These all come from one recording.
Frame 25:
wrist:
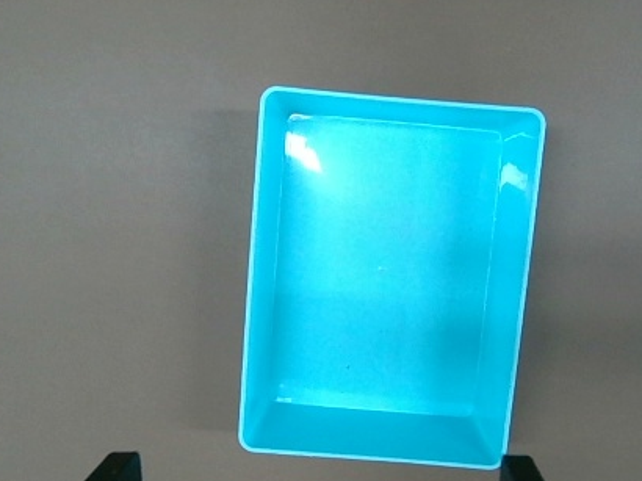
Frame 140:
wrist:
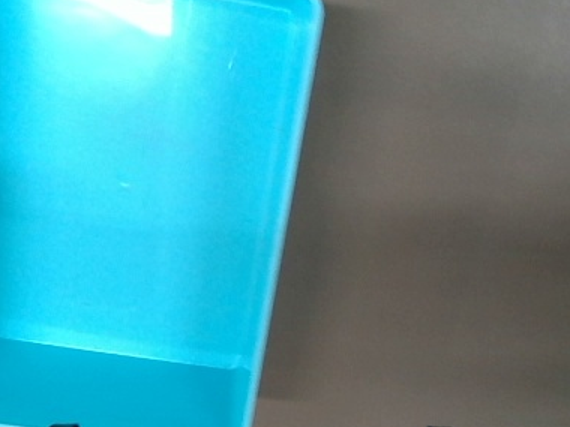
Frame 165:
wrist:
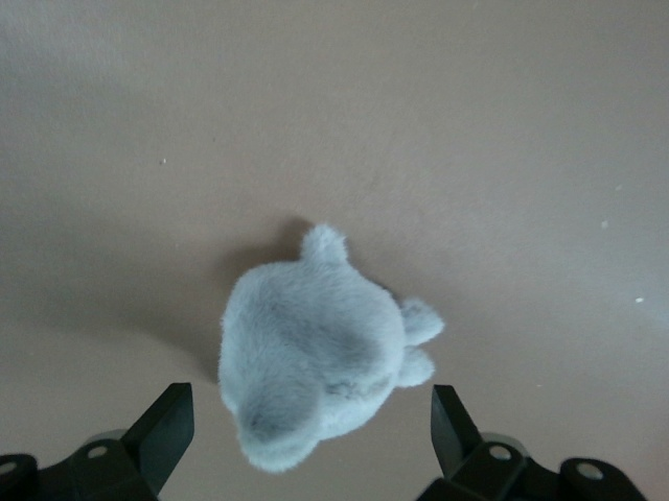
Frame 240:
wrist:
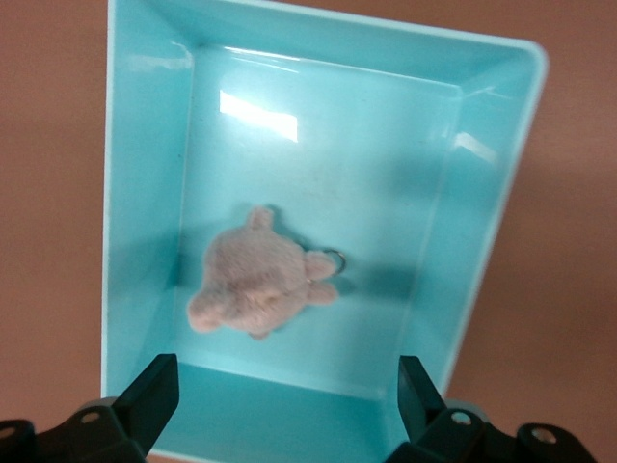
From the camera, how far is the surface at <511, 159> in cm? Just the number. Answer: 21.4
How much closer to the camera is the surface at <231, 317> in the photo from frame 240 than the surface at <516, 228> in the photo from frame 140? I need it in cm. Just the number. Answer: 19.4
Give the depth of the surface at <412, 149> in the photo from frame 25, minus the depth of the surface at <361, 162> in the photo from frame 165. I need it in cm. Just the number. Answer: 40.3
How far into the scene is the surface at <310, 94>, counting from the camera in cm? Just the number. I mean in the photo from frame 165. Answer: 19.6
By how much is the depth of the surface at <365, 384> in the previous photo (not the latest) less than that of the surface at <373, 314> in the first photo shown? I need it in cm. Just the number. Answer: 45.1
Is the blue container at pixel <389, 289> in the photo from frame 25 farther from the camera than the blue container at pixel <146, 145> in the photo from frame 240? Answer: yes
